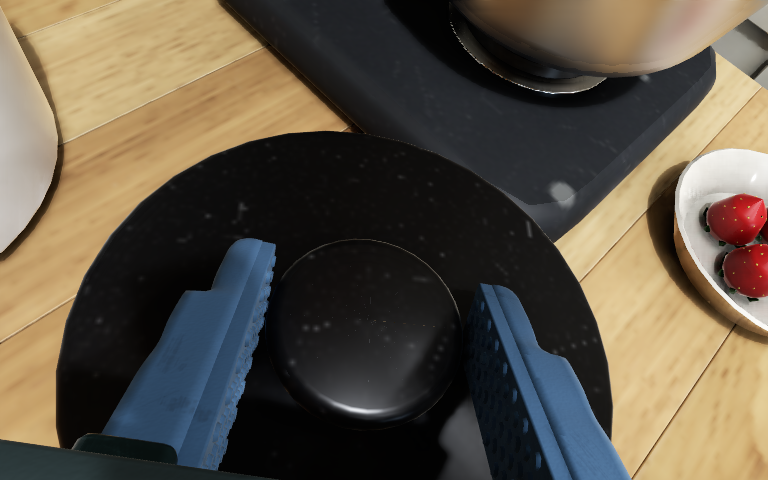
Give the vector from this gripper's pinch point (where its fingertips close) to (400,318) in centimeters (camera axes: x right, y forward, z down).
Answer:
(0.7, -0.5, 0.5)

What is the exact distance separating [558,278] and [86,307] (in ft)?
0.432

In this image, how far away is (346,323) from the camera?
0.143 meters

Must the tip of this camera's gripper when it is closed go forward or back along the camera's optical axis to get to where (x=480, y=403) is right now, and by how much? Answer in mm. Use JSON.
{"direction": "back", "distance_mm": 21}

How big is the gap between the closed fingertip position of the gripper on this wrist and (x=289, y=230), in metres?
0.033

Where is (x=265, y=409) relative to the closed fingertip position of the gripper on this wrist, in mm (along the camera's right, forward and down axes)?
(-25, -10, 26)

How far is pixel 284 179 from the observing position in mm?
177

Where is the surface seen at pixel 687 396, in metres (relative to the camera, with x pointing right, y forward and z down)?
(0.156, 0.304, 0.081)

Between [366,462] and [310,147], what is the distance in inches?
3.76

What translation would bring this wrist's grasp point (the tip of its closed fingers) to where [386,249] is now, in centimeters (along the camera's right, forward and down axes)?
(0.4, 0.4, -1.2)

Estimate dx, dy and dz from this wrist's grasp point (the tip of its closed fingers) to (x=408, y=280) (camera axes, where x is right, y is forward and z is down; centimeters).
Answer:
(1.0, 0.1, -0.4)

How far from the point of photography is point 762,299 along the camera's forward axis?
34.0 cm

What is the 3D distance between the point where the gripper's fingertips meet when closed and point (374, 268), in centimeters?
0.7

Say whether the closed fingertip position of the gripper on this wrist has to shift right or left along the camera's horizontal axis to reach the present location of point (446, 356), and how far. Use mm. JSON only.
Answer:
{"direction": "right", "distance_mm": 19}

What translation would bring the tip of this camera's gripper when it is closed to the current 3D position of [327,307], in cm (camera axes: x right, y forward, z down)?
(-1.1, -0.8, 0.2)

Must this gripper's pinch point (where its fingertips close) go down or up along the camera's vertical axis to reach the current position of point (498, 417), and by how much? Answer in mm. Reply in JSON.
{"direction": "down", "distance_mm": 21}

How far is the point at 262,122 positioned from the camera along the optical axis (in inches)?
13.20

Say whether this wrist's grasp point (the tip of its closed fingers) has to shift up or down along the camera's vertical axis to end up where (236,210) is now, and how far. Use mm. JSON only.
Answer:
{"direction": "up", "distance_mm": 23}

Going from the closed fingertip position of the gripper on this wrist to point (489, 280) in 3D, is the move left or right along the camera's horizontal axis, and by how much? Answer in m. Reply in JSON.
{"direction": "right", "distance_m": 0.034}
